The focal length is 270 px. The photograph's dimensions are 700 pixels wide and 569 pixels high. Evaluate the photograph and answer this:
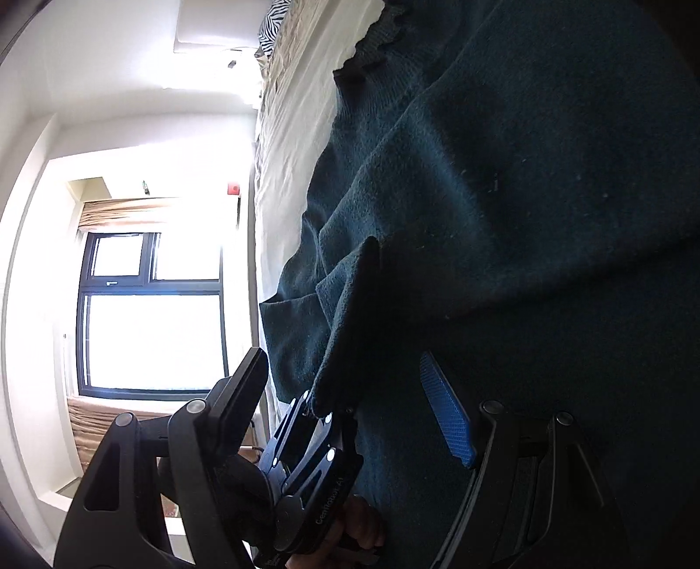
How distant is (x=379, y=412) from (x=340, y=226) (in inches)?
5.60

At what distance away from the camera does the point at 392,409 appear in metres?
0.165

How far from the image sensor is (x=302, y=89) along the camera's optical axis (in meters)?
0.390

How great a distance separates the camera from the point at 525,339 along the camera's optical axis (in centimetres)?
8.6

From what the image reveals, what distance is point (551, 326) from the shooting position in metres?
0.075

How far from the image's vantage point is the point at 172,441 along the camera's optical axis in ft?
0.185

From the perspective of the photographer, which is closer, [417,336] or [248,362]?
[248,362]

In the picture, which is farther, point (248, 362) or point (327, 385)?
point (327, 385)

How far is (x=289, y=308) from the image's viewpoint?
26.9 cm

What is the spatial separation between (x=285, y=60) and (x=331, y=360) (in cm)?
85.0

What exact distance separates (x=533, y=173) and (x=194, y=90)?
235.2 centimetres

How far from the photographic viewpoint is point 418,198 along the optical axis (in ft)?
0.425

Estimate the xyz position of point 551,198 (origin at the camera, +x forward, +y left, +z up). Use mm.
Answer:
(66, -68, 28)

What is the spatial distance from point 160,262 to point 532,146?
2.861m

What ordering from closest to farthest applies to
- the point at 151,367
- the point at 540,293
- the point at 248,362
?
the point at 540,293 < the point at 248,362 < the point at 151,367

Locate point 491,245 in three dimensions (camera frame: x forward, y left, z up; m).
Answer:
(0.093, -0.057, 0.014)

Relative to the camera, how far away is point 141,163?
1.605 meters
